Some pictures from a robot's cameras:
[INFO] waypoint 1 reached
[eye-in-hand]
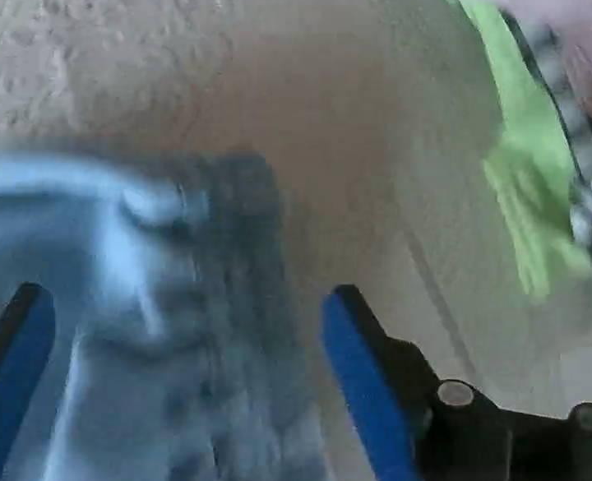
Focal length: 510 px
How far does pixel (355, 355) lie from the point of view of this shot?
Around 10.2 cm.
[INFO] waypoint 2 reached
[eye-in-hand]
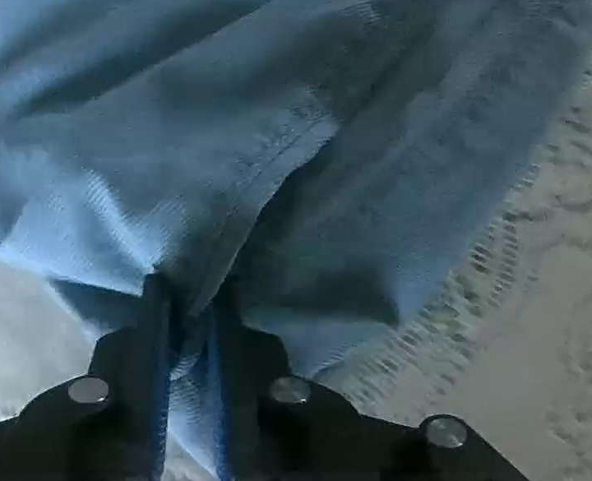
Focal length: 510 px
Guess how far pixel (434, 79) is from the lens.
Around 13.6 cm.
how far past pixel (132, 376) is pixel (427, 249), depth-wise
Around 5.4 cm.
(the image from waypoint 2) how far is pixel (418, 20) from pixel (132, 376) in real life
Around 11.8 cm.
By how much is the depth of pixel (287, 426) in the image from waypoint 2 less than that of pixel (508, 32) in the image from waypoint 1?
9.7 cm.
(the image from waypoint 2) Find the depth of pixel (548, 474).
Around 13.2 cm.
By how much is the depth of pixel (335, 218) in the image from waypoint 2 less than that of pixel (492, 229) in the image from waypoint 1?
7.4 cm.
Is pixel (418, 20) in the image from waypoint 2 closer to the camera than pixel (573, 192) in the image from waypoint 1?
Yes.
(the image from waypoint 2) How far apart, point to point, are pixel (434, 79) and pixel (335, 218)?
Around 4.9 cm.
